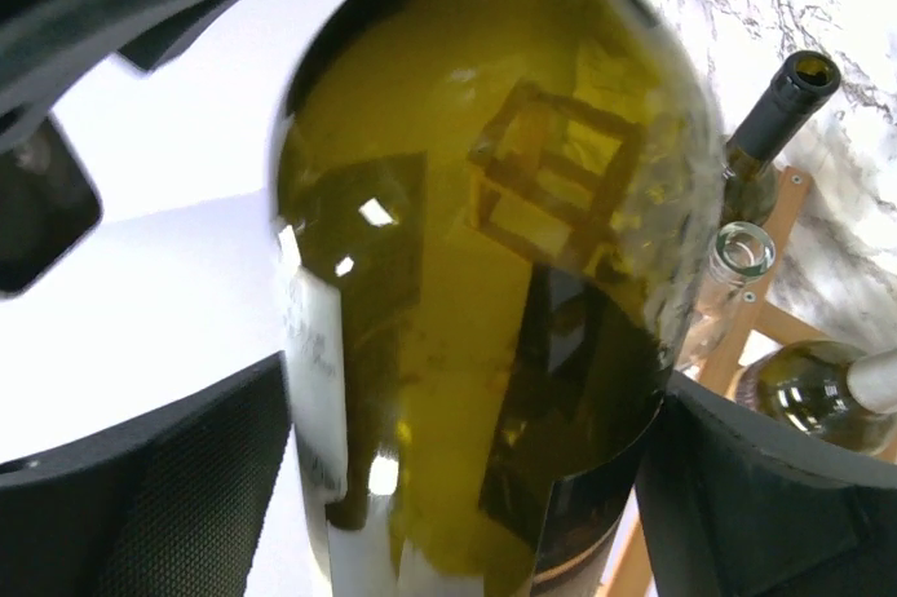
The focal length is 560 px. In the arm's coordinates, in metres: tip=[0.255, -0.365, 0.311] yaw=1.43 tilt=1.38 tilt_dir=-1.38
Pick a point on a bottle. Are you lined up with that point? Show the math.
Bottle: at (834, 390)
Spot straight below the gripper: right of the picture
Offset right in the picture: about 0.019 m (measured parallel to the ground, though from here the point appears left of the landing spot)
Offset up in the picture: about -0.146 m
Picture right, in the arm's axes = (cos(yaw), sin(yaw)) = (cos(1.43), sin(1.43)) = (0.140, 0.990)
Picture up, in the arm's axes = (-sin(yaw), cos(yaw)) = (-0.990, 0.140)
Move = offset right * picture right + offset up * picture up = 0.019 * (0.140, 0.990) + (-0.146) * (-0.990, 0.140) = (0.147, -0.002) m
Target = tip + move = (0.255, -0.365) + (0.147, -0.002) = (0.402, -0.367) m
Distance to move = sqrt(0.147^2 + (-0.002)^2) = 0.147 m
Lined up (within 0.02 m)? 0.147 >= 0.02, so no
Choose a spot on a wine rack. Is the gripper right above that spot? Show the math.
Wine rack: at (761, 318)
Spot straight below the gripper: right of the picture
Offset right in the picture: about -0.039 m
Offset up in the picture: about -0.200 m
Picture right, in the arm's axes = (cos(yaw), sin(yaw)) = (cos(1.43), sin(1.43)) = (0.140, 0.990)
Picture up, in the arm's axes = (-sin(yaw), cos(yaw)) = (-0.990, 0.140)
Move = offset right * picture right + offset up * picture up = -0.039 * (0.140, 0.990) + (-0.200) * (-0.990, 0.140) = (0.193, -0.067) m
Target = tip + move = (0.255, -0.365) + (0.193, -0.067) = (0.448, -0.432) m
Distance to move = sqrt(0.193^2 + (-0.067)^2) = 0.204 m
Lined up (within 0.02 m)? 0.204 >= 0.02, so no
